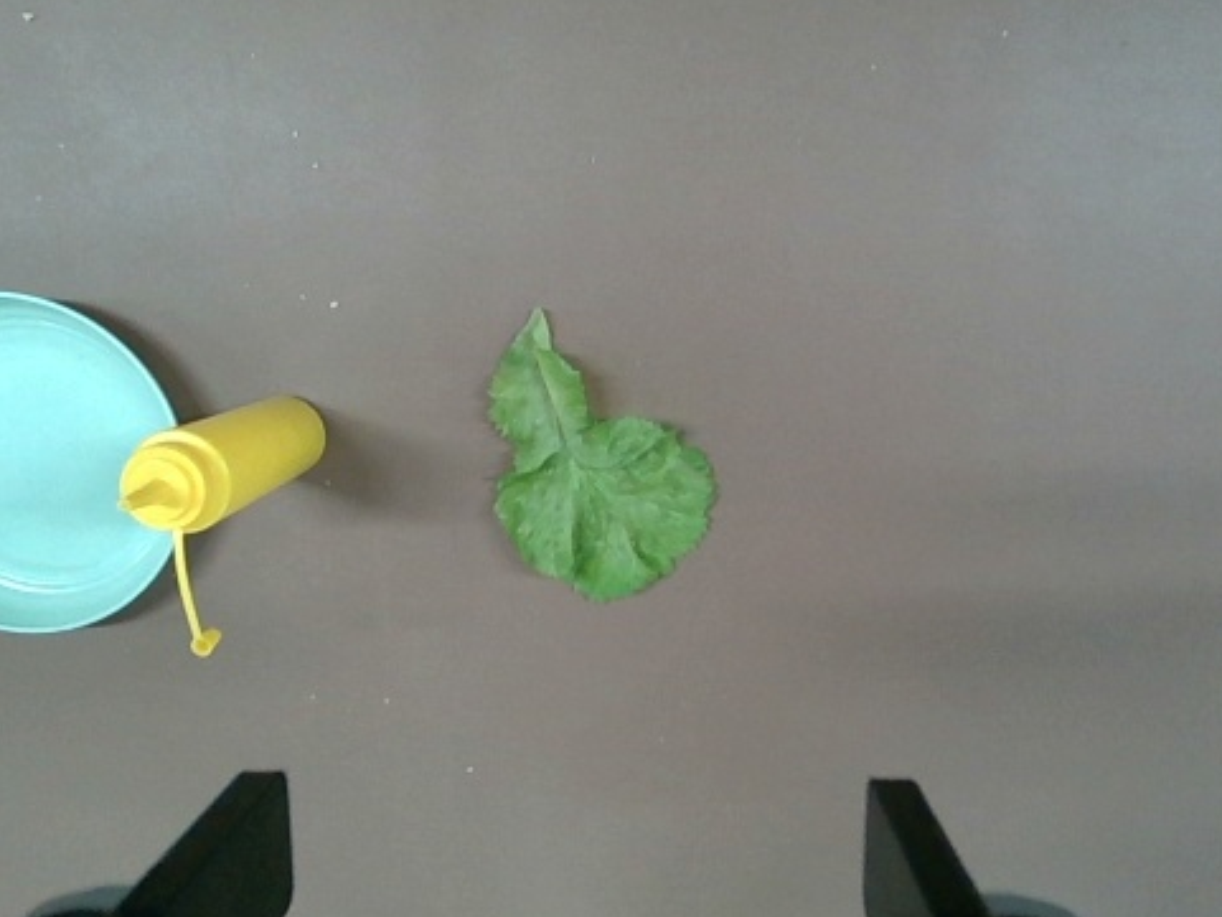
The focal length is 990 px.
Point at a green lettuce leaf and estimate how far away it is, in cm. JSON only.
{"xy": [603, 504], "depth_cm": 56.9}
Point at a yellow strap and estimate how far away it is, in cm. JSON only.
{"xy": [201, 643], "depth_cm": 47.4}
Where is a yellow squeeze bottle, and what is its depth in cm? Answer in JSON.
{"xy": [191, 476], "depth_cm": 42.4}
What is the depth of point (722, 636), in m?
0.593
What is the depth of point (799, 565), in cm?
58.4
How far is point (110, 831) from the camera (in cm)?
62.3
